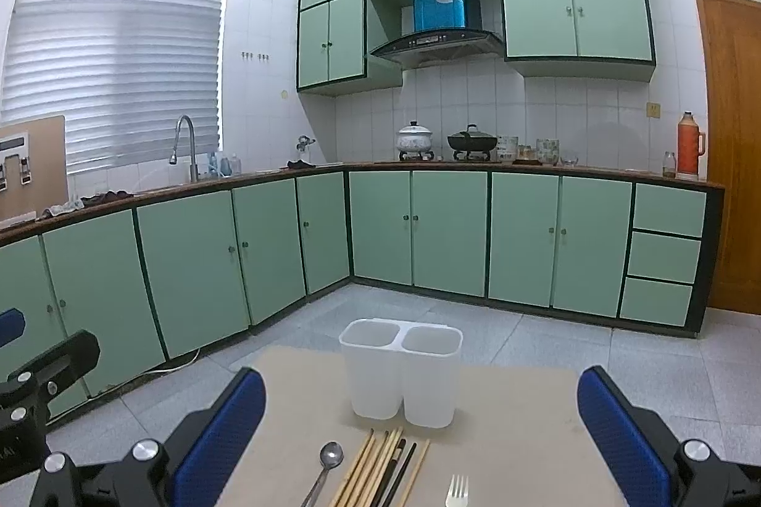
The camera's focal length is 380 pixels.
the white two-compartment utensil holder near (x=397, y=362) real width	142 millimetres
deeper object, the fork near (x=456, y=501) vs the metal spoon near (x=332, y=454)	The metal spoon
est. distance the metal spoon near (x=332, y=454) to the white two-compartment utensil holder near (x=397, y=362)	143 millimetres
